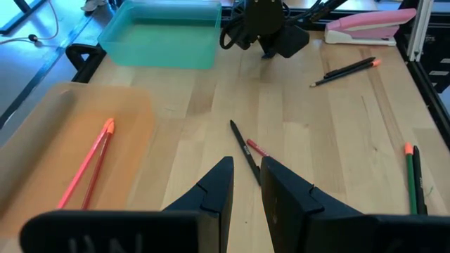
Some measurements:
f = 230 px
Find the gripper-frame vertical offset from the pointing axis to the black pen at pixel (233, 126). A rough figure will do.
Down: 0.09 meters
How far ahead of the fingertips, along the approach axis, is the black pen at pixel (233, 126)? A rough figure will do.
Approx. 0.30 meters
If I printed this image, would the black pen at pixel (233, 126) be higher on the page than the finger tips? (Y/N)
Y
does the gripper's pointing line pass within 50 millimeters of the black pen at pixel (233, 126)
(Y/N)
N
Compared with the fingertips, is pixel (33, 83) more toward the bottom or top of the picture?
Top
